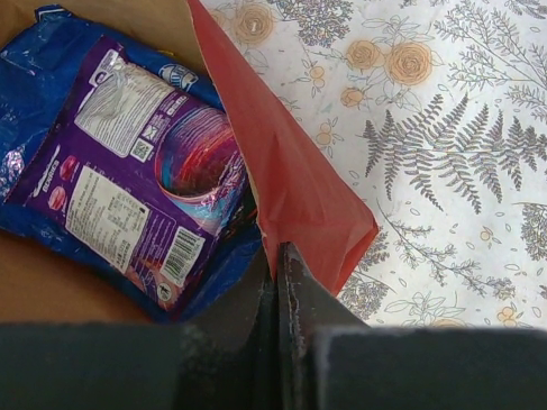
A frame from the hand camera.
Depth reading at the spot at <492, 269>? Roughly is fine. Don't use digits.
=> three hundred fifty-three millimetres
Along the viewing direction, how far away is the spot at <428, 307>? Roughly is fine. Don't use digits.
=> three hundred fifty-nine millimetres
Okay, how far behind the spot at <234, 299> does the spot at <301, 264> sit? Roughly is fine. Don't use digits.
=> twenty-five millimetres
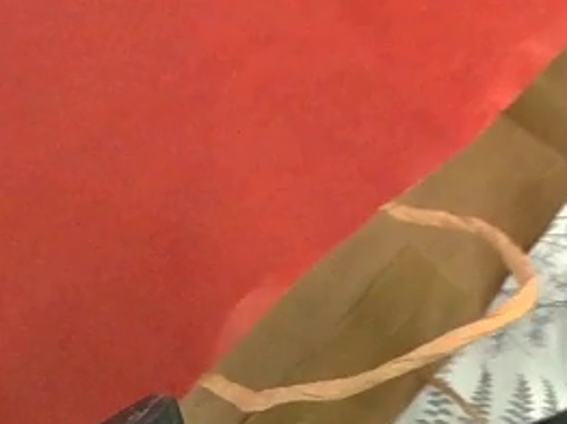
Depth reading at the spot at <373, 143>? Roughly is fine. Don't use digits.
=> two hundred thirty-eight millimetres
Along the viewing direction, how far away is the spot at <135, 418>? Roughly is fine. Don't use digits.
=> one hundred thirty-five millimetres
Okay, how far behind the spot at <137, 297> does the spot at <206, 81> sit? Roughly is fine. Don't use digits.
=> thirty-four millimetres
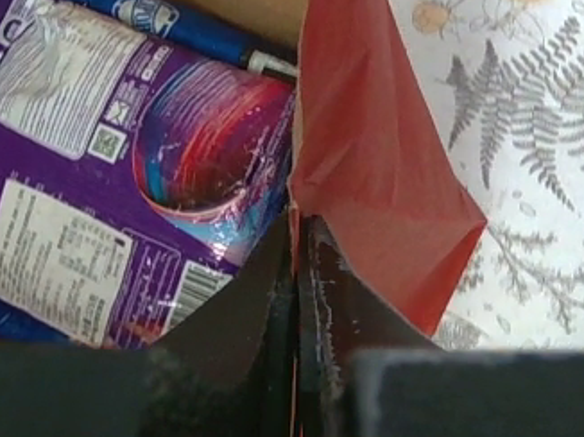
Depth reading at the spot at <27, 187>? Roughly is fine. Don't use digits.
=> two hundred sixty-seven millimetres
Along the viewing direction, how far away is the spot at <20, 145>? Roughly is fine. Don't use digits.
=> two hundred sixty-seven millimetres
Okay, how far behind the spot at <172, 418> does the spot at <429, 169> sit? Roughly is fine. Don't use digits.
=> one hundred eighty-four millimetres
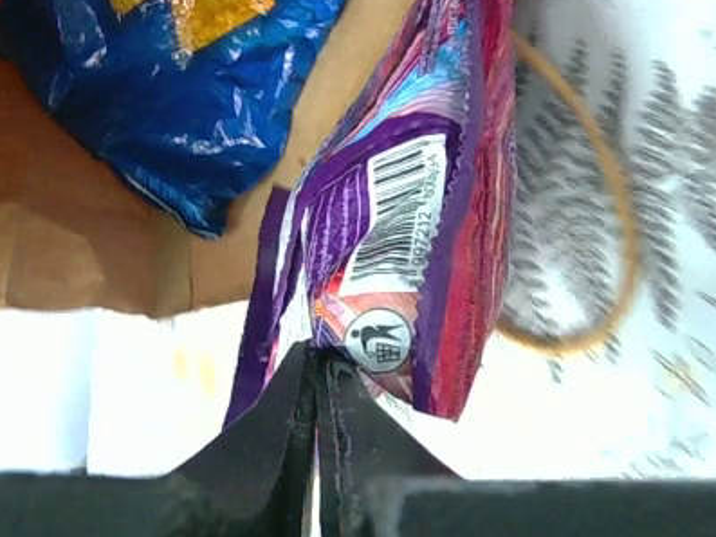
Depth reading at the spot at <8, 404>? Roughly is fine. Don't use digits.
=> six hundred fifty millimetres
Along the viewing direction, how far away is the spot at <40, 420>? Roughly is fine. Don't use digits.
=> six hundred seventy-three millimetres
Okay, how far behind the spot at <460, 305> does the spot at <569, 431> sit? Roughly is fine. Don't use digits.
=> fifty-six millimetres
